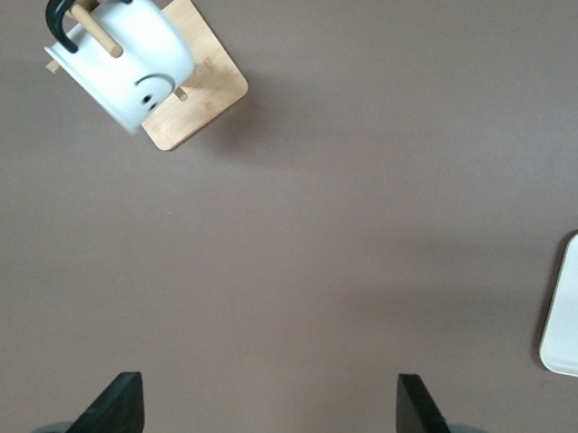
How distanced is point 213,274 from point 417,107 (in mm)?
384

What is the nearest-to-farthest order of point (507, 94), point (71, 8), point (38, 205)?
point (71, 8) < point (507, 94) < point (38, 205)

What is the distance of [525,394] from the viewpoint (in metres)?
0.64

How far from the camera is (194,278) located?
65.2 centimetres

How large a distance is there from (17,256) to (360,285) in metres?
0.53

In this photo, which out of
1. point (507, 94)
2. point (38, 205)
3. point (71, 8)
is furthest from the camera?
point (38, 205)

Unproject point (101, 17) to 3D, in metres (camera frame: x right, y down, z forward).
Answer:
(-0.143, -0.152, 0.337)

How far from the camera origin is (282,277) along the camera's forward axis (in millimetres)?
645

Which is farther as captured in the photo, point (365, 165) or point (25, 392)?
point (25, 392)

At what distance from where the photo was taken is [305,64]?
617 mm

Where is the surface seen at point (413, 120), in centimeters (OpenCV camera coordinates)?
(17.8, -13.6, 61.6)

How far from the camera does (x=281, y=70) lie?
620 millimetres

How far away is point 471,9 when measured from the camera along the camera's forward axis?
599 mm

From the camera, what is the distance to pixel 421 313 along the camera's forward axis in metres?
0.64

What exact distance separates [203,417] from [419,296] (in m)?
0.39

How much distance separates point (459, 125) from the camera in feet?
2.01

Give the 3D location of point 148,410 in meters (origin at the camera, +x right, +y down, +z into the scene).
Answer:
(-0.223, 0.308, 0.674)

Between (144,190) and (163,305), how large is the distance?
0.18m

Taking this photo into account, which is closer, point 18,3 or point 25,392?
point 18,3

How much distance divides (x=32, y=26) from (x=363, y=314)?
63.9 cm

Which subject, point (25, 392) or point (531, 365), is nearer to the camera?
point (531, 365)

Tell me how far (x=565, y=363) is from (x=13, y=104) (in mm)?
905

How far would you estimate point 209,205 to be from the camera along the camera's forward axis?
0.64m
